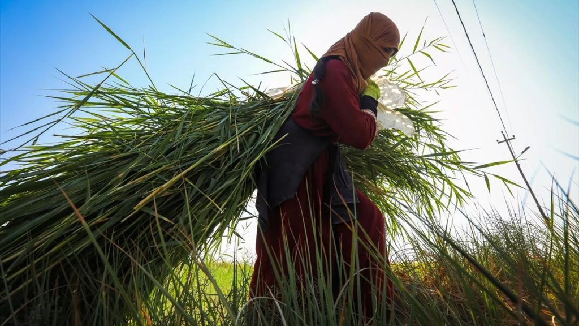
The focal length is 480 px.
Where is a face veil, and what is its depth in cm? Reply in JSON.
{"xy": [367, 47], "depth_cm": 247.7}
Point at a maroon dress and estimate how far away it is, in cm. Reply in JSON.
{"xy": [310, 193], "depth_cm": 240.6}
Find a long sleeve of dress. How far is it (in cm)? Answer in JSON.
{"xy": [345, 107], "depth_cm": 228.0}
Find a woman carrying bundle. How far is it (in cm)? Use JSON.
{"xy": [324, 182], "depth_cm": 246.1}
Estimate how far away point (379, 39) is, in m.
2.48
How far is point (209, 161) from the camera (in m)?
2.23
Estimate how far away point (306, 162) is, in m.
2.37
